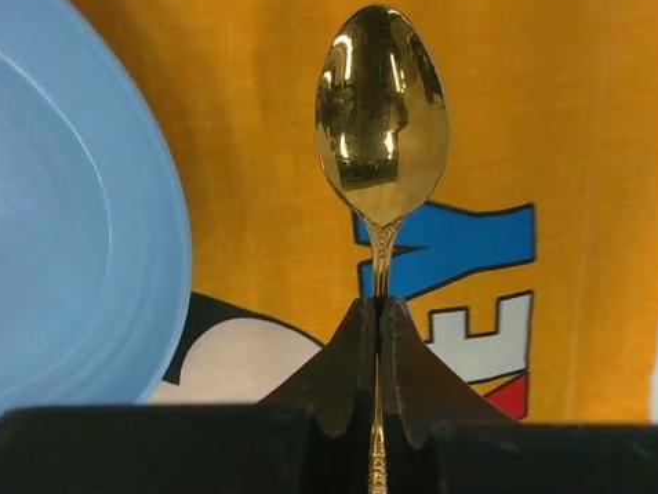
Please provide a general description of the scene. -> A gold spoon with a decorated handle lies along the centre of the view, with the dark jaws of a gripper over its handle. Beneath it is an orange surface printed with bold letters in blue, white and red, as well as part of a black and pale design. A light blue round dish is partly visible on the left.
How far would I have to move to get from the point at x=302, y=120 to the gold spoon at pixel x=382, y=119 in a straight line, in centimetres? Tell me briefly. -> They're about 6.3 centimeters apart.
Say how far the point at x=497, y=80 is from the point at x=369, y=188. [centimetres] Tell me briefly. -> About 8.7 centimeters apart.
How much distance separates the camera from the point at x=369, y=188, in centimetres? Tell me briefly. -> Around 13.8 centimeters.
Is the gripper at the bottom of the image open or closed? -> Closed, or nearly so
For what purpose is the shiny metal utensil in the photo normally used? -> Eating or stirring food
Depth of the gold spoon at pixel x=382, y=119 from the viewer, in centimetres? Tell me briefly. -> Close to 13.1 centimeters.
